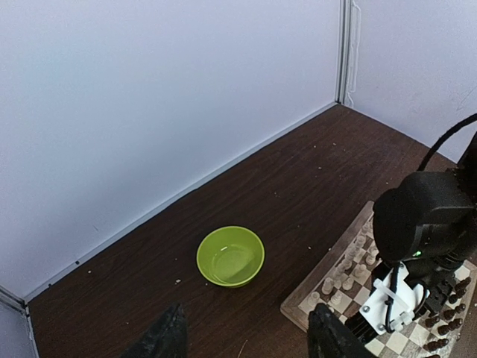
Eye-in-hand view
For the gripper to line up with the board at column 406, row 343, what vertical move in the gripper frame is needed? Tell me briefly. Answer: You need 0.245 m down.
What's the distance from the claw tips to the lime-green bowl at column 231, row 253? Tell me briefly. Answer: That's about 0.359 m.
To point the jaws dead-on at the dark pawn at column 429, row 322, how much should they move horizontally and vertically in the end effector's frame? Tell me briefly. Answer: Shift 0.294 m to the right and 0.232 m down.
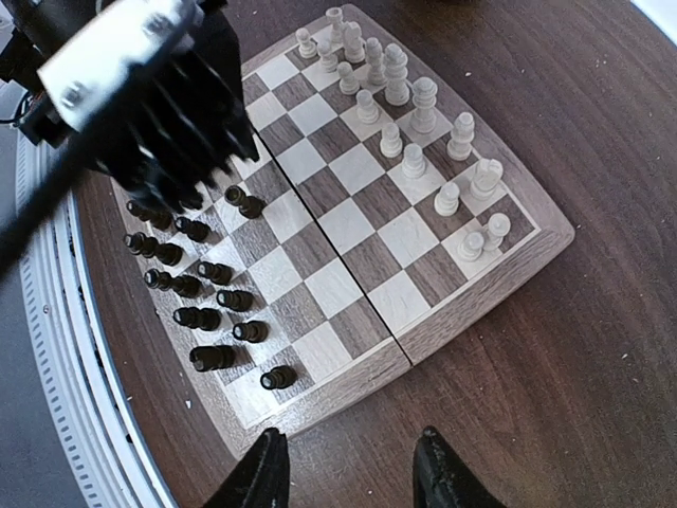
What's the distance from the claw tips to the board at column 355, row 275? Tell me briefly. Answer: That's about 0.144 m.
